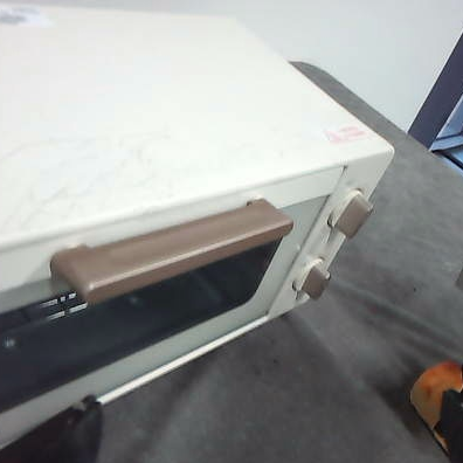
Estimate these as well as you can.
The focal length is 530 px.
the handle_width:
25 millimeters
the handle distance from viewpoint:
235 millimeters
